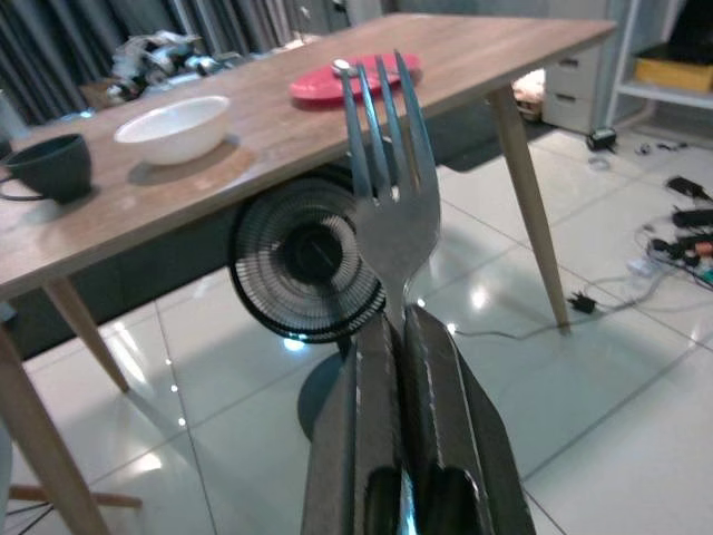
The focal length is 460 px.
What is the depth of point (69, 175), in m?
0.538
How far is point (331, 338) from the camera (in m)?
0.794
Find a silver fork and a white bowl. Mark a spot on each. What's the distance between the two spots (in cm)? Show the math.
Silver fork: pixel (397, 220), depth ≈ 11.9 cm
White bowl: pixel (192, 136), depth ≈ 55.7 cm
Offset in the image plane ≈ 25.9 cm
Depth offset = 55.7 - 11.9 = 43.8 cm
Distance = √(offset in the image plane² + depth offset²) = √(25.9² + 43.8²) = 50.9 cm
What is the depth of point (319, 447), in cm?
7.5
